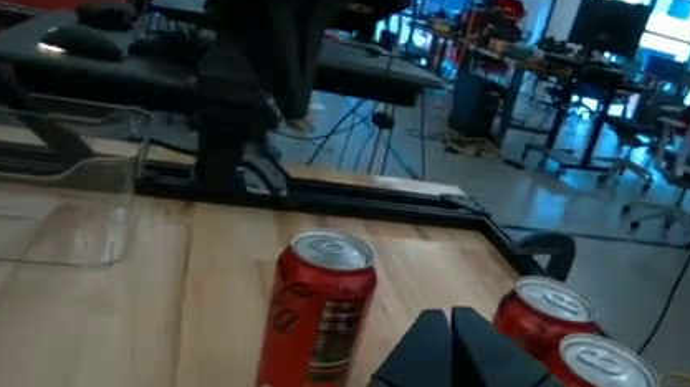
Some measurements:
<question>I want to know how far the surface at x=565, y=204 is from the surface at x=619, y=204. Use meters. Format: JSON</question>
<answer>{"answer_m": 0.65}</answer>
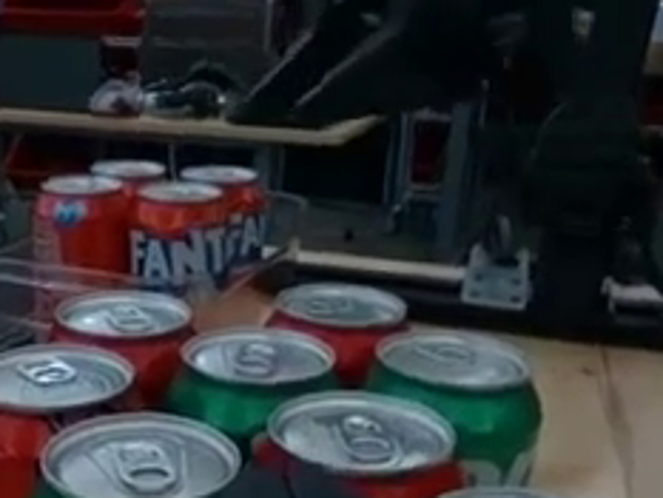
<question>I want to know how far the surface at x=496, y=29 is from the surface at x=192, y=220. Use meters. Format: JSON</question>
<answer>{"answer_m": 0.22}</answer>
